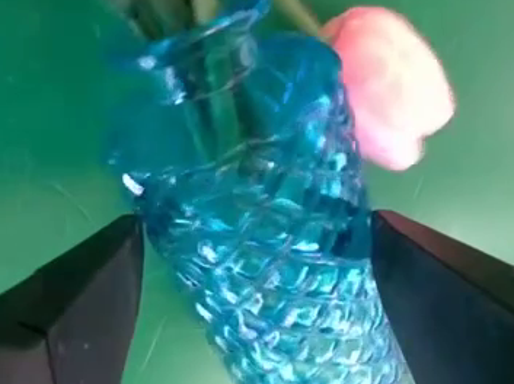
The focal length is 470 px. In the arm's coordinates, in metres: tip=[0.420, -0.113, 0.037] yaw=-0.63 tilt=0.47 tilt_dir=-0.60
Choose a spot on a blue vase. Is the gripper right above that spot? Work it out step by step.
Blue vase: pixel (235, 160)
Where the gripper would land: (245, 234)
Offset right in the picture: about -0.005 m
Offset up in the picture: about 0.021 m
Picture right, in the arm's axes = (cos(yaw), sin(yaw)) = (cos(-0.63), sin(-0.63)) = (0.808, -0.589)
Picture up, in the arm's axes = (-sin(yaw), cos(yaw)) = (0.589, 0.808)
Move = offset right * picture right + offset up * picture up = -0.005 * (0.808, -0.589) + 0.021 * (0.589, 0.808) = (0.008, 0.020) m
Target = tip + move = (0.420, -0.113) + (0.008, 0.020) = (0.428, -0.093) m
Distance to move = sqrt(0.008^2 + 0.020^2) = 0.022 m
Lined up (within 0.02 m)? 0.022 >= 0.02, so no
